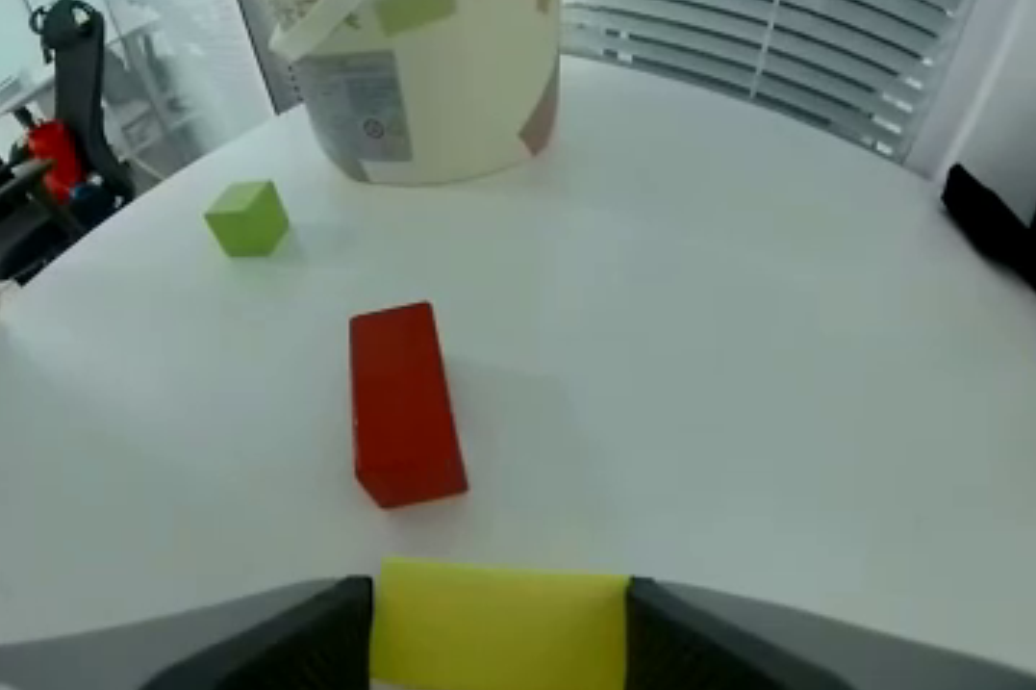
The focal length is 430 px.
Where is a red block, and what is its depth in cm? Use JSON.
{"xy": [402, 399], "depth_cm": 12.8}
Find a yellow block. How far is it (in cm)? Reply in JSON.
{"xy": [500, 625], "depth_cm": 10.3}
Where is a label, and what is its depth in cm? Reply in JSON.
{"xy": [362, 111], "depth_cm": 21.3}
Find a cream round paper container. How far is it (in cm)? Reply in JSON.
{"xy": [428, 62], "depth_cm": 19.1}
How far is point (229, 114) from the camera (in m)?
0.917
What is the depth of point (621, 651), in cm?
10.0
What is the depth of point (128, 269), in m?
0.223
